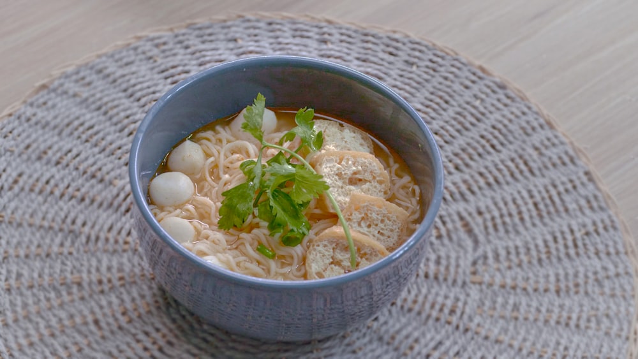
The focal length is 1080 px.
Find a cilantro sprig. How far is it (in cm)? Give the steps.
Location: (280, 183)
Edges: (261, 94), (274, 257)
Size in pixels = √((274 − 261)² + (257 − 94)²) = 164 px
True size ≈ 8.0 cm
Depth = focal length × true size / size in pixels = 1080 × 8.0 / 164 = 52.7 cm
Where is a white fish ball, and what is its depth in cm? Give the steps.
Location: (265, 124)
Edges: (230, 129), (276, 120)
Size in pixels = √((276 − 230)² + (129 − 120)²) = 47 px
True size ≈ 2.6 cm
Depth = focal length × true size / size in pixels = 1080 × 2.6 / 47 = 59.7 cm
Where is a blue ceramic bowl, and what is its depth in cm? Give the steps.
Location: (282, 296)
Edges: (274, 339), (289, 56)
Size in pixels = √((289 − 274)² + (339 − 56)²) = 283 px
True size ≈ 13.8 cm
Depth = focal length × true size / size in pixels = 1080 × 13.8 / 283 = 52.7 cm
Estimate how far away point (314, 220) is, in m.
0.555
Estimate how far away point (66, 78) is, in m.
0.641
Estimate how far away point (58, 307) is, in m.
0.554
